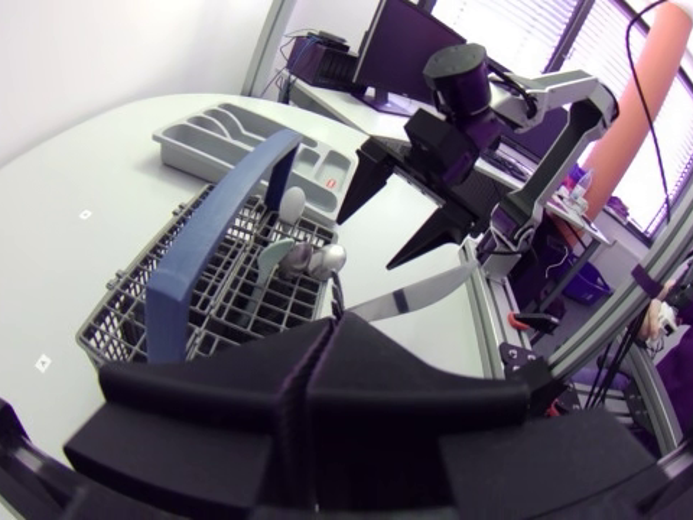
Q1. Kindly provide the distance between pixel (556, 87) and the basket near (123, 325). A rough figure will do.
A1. A straight line from pixel (556, 87) to the basket near (123, 325) would be 50 cm long.

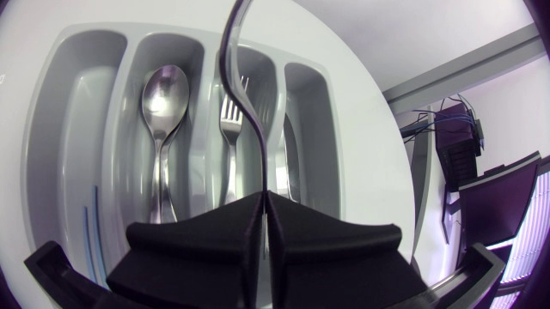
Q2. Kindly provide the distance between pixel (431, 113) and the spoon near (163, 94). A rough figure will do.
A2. A straight line from pixel (431, 113) to the spoon near (163, 94) would be 106 cm long.

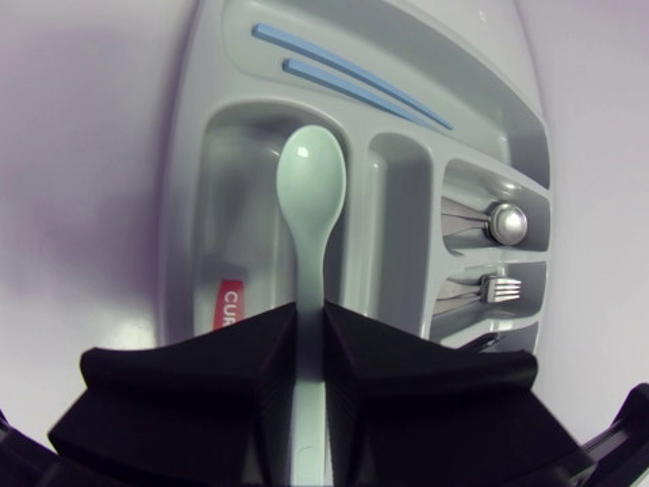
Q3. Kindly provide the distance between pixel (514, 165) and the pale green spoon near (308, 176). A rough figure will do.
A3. A straight line from pixel (514, 165) to the pale green spoon near (308, 176) would be 31 cm long.

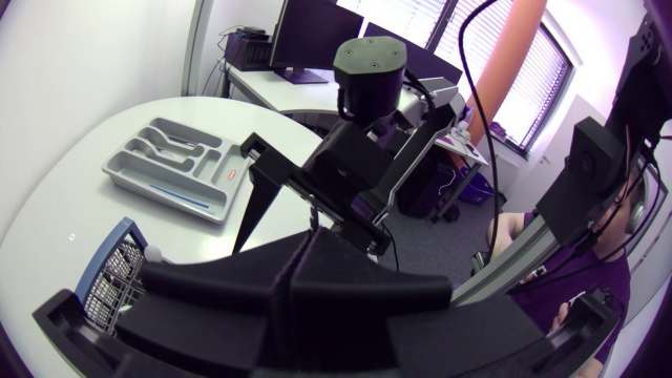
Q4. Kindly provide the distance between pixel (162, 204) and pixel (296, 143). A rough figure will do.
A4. A straight line from pixel (162, 204) to pixel (296, 143) would be 51 cm long.

